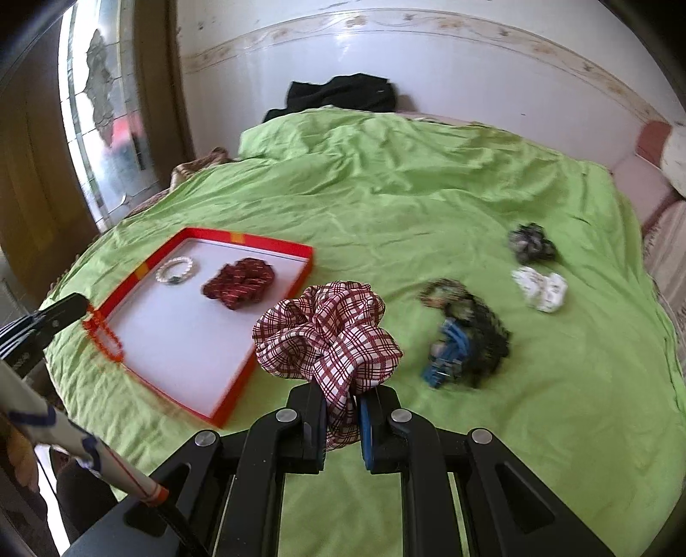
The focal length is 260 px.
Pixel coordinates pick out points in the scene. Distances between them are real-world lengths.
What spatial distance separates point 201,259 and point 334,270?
22.1 centimetres

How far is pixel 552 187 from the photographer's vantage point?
40.4 centimetres

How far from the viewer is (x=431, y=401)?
23.6cm

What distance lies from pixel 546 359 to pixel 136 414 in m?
0.485

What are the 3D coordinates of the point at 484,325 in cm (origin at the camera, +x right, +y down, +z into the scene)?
(16.5, 3.4, 26.2)

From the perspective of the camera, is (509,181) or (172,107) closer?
(509,181)

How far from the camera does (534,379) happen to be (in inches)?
9.23

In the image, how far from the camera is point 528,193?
425mm

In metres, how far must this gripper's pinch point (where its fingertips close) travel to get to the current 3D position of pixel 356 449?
0.118

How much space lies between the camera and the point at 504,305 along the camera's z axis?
0.320 metres

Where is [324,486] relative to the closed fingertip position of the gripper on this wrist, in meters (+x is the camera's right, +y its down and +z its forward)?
(-0.012, 0.120, 0.046)

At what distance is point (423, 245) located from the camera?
0.415 meters

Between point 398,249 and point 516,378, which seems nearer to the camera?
point 516,378

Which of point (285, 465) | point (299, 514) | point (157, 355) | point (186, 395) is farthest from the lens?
point (157, 355)

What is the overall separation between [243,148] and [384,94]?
457 mm

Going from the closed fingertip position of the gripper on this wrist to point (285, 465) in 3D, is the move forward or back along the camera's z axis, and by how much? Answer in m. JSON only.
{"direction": "back", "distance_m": 0.067}

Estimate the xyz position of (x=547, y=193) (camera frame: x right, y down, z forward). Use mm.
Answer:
(460, -224, 411)

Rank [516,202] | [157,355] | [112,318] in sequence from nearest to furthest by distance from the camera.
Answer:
[157,355] → [112,318] → [516,202]

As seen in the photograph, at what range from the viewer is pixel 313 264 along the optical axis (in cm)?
37.5

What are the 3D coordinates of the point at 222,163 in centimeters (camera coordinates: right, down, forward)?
(-37.9, -43.4, 72.7)

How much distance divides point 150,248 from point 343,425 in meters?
0.514

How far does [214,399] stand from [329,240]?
0.992 ft

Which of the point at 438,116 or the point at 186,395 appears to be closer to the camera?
the point at 186,395

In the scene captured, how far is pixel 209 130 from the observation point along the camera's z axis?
100.2cm

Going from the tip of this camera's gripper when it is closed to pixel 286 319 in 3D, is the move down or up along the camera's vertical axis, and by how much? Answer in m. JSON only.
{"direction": "up", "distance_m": 0.025}

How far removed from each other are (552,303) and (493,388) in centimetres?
17.4

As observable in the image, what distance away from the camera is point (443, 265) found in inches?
14.86
